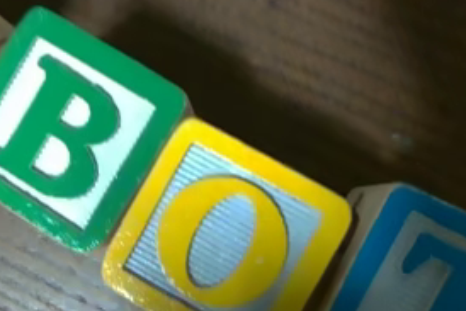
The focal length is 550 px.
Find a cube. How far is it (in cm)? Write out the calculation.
Location: (75, 114)
Edge pixels: (14, 211), (113, 49)
Size in pixels = √((113 − 14)² + (211 − 49)²) = 190 px
Actual size ≈ 3.0 cm
Depth = focal length × actual size ÷ size in pixels = 550 × 3.0 ÷ 190 = 8.7 cm
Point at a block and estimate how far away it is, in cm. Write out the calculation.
Location: (230, 235)
Edge pixels: (138, 193), (310, 293)
Size in pixels = √((310 − 138)² + (293 − 193)²) = 199 px
Actual size ≈ 3.0 cm
Depth = focal length × actual size ÷ size in pixels = 550 × 3.0 ÷ 199 = 8.3 cm
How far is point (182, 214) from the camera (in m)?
0.09
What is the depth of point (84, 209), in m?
0.09
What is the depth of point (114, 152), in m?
0.09
